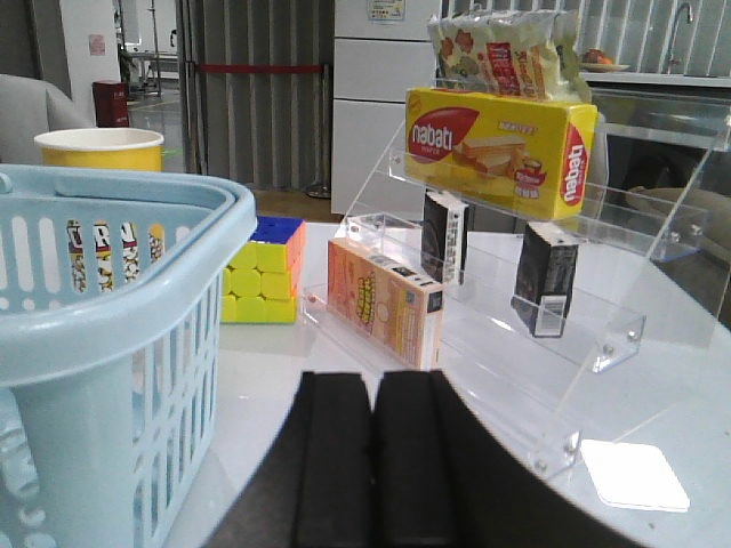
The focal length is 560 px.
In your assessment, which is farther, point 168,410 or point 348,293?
point 348,293

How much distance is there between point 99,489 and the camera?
0.237 metres

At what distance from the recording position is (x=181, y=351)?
0.288m

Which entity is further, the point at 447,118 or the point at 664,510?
the point at 447,118

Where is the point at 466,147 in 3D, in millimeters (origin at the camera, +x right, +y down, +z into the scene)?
(96, -103, 515)

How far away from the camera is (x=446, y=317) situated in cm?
61.6

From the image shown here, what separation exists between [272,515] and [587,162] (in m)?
0.445

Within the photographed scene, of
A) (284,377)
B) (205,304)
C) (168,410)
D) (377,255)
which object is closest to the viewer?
(168,410)

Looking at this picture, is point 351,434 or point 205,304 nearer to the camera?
point 351,434

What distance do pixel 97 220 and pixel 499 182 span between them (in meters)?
0.322

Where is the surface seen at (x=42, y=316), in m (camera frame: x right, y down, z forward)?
(-0.104, 0.018, 0.184)

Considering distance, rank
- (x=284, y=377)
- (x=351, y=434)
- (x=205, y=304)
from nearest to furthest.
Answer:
(x=351, y=434) < (x=205, y=304) < (x=284, y=377)

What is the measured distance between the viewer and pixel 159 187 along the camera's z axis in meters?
0.377

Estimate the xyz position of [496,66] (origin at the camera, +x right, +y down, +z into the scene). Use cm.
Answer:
(11.7, -16.9, 49.4)

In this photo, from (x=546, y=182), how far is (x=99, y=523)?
0.379 m

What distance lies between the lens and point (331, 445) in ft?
0.289

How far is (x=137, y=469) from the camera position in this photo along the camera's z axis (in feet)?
0.854

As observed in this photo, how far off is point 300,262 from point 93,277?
25.6 cm

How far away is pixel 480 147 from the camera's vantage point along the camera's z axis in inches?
19.78

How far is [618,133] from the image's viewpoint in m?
0.478

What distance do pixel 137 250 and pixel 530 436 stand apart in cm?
32.0

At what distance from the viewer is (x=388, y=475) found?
8.4 centimetres

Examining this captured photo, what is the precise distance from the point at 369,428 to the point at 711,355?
589mm
